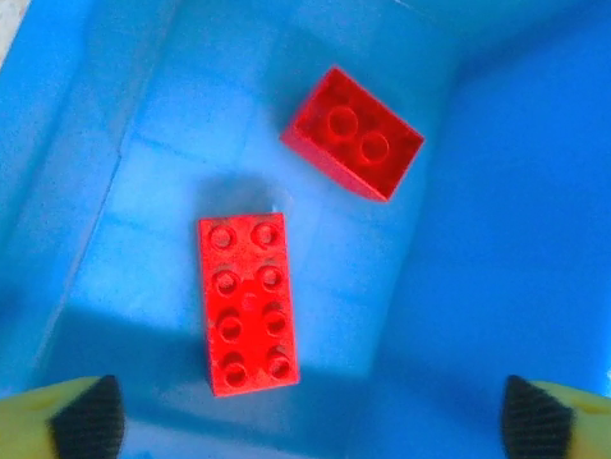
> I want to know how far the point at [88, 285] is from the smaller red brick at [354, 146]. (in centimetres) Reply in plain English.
Straight line: 11.4 cm.
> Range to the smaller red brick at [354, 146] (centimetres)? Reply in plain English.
It's 19.3 cm away.
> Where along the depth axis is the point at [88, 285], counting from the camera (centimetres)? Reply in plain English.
It's roughly 18.6 cm from the lens.
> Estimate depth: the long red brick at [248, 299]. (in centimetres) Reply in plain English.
Its depth is about 18.3 cm.
